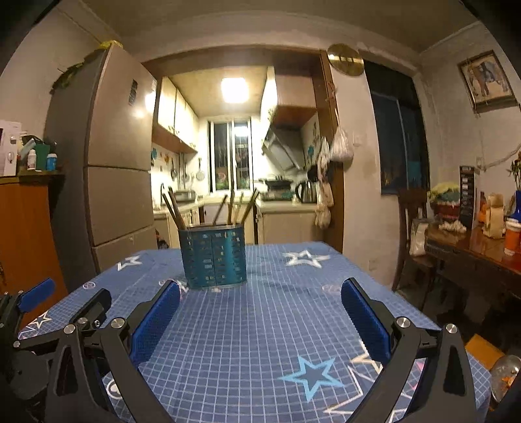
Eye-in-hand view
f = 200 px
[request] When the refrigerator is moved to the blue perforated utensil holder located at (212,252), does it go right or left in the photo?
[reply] Right
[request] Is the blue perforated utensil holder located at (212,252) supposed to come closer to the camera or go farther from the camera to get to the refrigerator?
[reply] Farther
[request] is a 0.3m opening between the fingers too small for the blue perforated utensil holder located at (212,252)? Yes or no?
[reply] No
